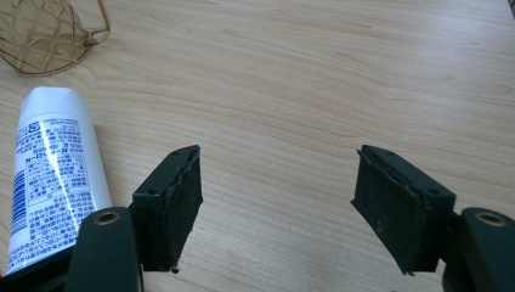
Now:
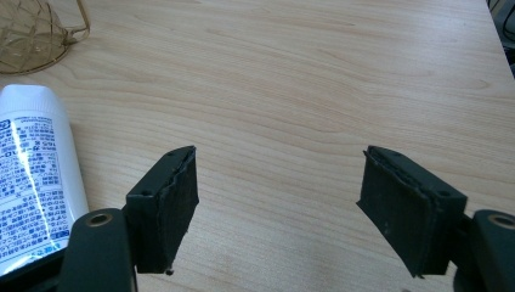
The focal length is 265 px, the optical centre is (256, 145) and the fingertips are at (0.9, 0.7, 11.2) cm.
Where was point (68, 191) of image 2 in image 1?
[95, 192]
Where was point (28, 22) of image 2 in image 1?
[52, 24]
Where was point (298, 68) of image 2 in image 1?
[315, 71]
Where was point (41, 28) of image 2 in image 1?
[63, 30]
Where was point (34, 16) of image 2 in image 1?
[58, 18]
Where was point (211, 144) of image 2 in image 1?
[231, 147]
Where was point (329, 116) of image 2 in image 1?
[349, 120]
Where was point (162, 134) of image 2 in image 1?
[182, 136]
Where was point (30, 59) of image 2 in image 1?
[53, 59]
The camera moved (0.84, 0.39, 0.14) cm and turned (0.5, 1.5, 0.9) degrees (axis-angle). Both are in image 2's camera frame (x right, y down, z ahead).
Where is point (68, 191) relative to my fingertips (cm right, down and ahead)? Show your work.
Match in image 1: (95, 192)
Lens distortion: small
Corrected for the turn = (95, 192) rotated by (-0.5, -1.5, -0.9) degrees = (86, 198)
Shift in x = 86 - 68 = 18 px
Pixels from centre = 86 - 256 = -170 px
Depth = (focal length * move right - pixels from centre * move ahead) / shift = (265 * 0.84 - (-170) * 0.14) / 18 = (222.6 - (-23.8)) / 18 = 246.4 / 18 = 13.7 cm
Right of the camera = (x - centre x) * depth / focal length = (68 - 256) * 13.7 / 265 = -9.7 cm
Down from the camera = (y - centre y) * depth / focal length = (191 - 145) * 13.7 / 265 = 2.4 cm
From the fingertips = (right, down, depth) - fingertips = (-9.7, 2.4, 13.7) - (0.9, 0.7, 11.2) = (-10.6, 1.7, 2.5) cm
Between the fingers? no
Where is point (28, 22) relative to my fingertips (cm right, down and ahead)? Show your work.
Match in image 1: (52, 24)
Lens distortion: small
Corrected for the turn = (52, 24) rotated by (-0.5, -1.5, -0.9) degrees = (40, 28)
Shift in x = 40 - 28 = 12 px
Pixels from centre = 40 - 256 = -216 px
Depth = (focal length * move right - pixels from centre * move ahead) / shift = (265 * 0.84 - (-216) * 0.14) / 12 = (222.6 - (-30.24)) / 12 = 252.84 / 12 = 21.1 cm
Right of the camera ~ -18.3 cm
Down from the camera ~ -9.9 cm
From the fingertips = (right, down, depth) - fingertips = (-18.3, -9.9, 21.1) - (0.9, 0.7, 11.2) = (-19.2, -10.6, 9.9) cm
Between the fingers? no
